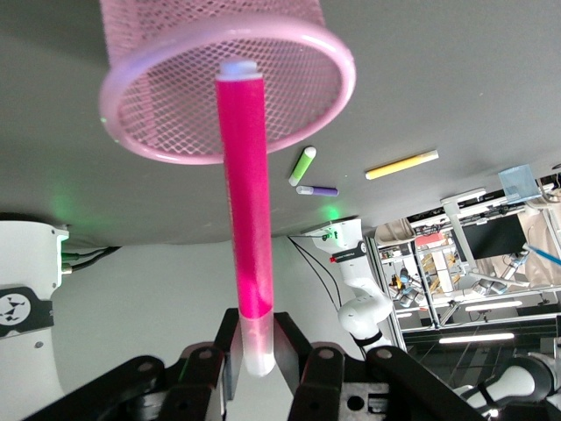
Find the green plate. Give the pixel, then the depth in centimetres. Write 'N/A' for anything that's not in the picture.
N/A
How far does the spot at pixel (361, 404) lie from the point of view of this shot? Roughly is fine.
~10 centimetres
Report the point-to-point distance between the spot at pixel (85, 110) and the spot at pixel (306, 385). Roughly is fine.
~26 centimetres
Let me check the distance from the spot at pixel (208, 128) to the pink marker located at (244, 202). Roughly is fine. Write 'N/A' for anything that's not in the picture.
~6 centimetres
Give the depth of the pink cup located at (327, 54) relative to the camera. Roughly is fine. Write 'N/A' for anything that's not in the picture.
~10 centimetres
